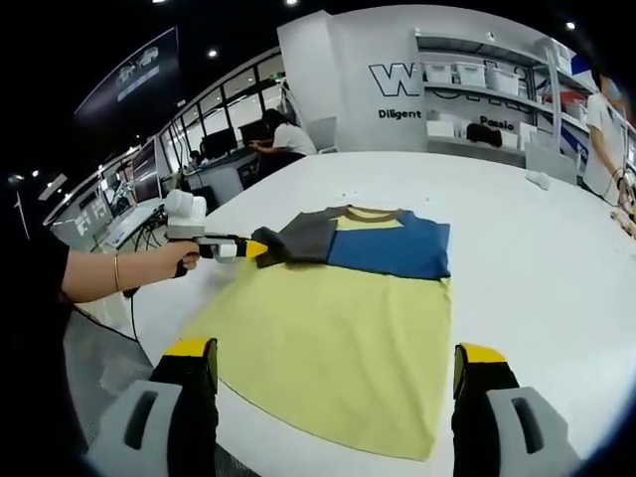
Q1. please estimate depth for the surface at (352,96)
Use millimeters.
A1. Looks like 2103 millimeters.

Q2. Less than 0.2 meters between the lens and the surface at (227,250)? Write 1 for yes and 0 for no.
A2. 0

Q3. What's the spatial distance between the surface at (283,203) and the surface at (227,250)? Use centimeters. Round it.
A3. 32 centimeters

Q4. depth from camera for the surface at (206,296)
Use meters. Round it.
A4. It's 0.33 meters away.

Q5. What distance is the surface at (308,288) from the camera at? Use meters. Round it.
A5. It's roughly 0.31 meters from the lens.

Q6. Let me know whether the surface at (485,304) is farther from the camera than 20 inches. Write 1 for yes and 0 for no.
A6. 0

